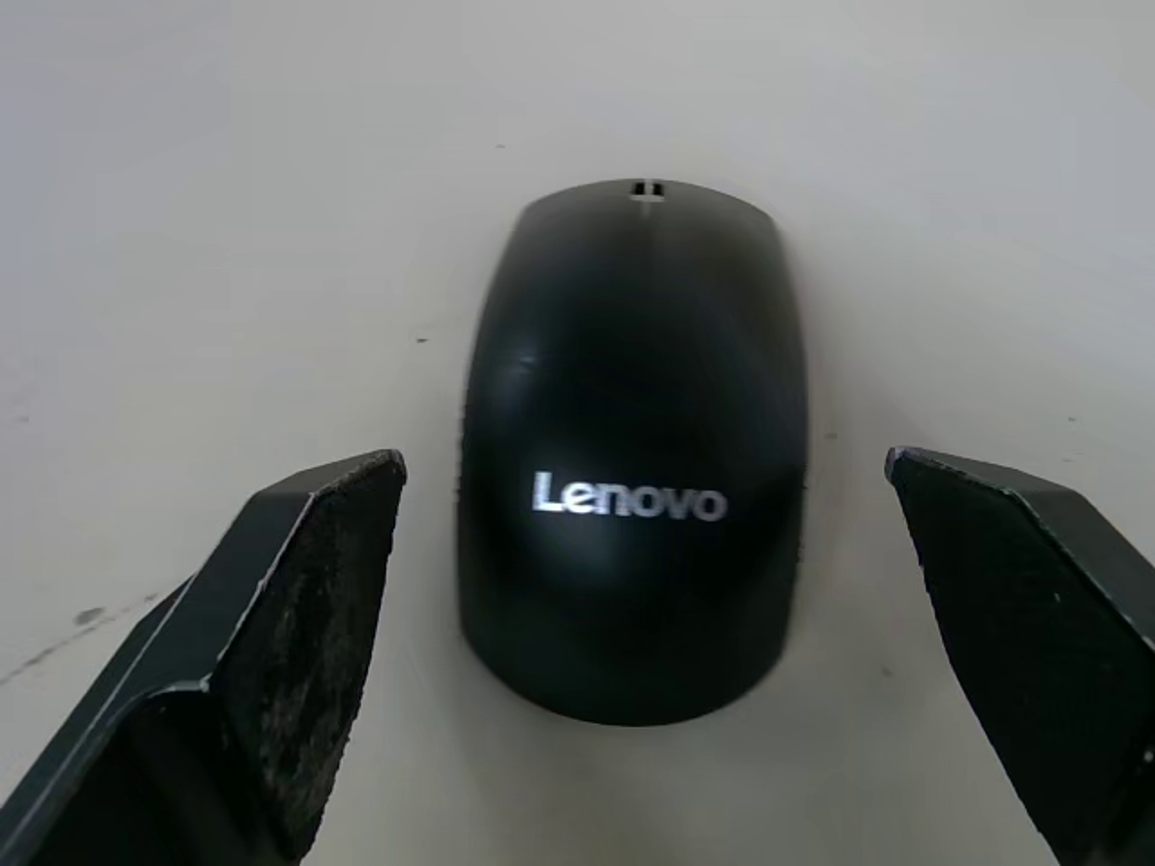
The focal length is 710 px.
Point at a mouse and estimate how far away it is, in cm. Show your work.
Pixel: (632, 473)
Edge pixels: (460, 443), (806, 461)
Size in the image = sqrt((806 - 460)^2 + (461 - 443)^2) = 346 px
Real size: about 5.0 cm
Distance from the camera = focal length * real size / size in the image = 710 * 5.0 / 346 = 10.3 cm
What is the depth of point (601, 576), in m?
0.096
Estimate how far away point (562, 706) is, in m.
0.099
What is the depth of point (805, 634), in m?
0.104
